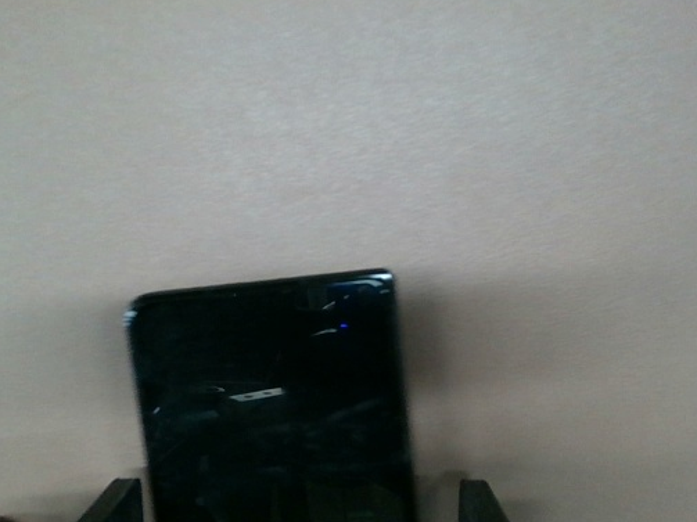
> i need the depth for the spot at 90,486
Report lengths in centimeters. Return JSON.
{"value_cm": 14.8}
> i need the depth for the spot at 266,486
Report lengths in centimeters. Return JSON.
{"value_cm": 13.1}
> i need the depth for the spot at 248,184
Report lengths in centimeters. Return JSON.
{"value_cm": 14.3}
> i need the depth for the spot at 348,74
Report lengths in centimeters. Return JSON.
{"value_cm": 14.1}
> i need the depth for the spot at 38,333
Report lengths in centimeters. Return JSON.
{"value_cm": 14.5}
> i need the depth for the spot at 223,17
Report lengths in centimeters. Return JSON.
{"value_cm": 14.0}
